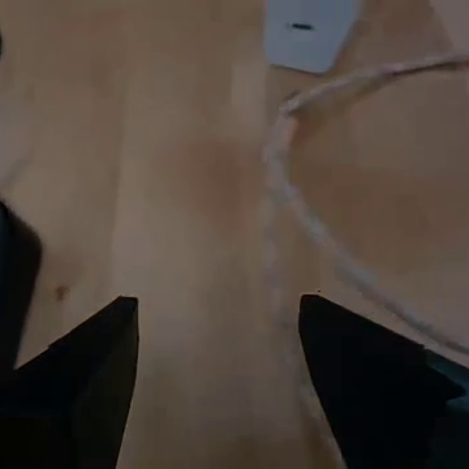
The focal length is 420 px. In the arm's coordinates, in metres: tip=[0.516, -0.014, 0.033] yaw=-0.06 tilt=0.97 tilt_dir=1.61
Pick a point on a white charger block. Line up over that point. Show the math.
White charger block: pixel (309, 25)
Going straight down, the gripper lands at: (220, 333)
Error right in the image ≈ 0.047 m
Error up in the image ≈ 0.131 m
Image right, in the arm's axes = (cos(yaw), sin(yaw)) = (cos(-0.06), sin(-0.06)) = (0.998, -0.060)
Image up, in the arm's axes = (-sin(yaw), cos(yaw)) = (0.060, 0.998)
Move = error right × image right + error up × image up = 0.047 × (0.998, -0.060) + 0.131 × (0.060, 0.998) = (0.055, 0.128) m
Goal = tip + move = (0.516, -0.014) + (0.055, 0.128) = (0.571, 0.114) m
Length of the move = √(0.055² + 0.128²) = 0.139 m
Already lined up (within 0.02 m)? 0.139 ≥ 0.02, so no
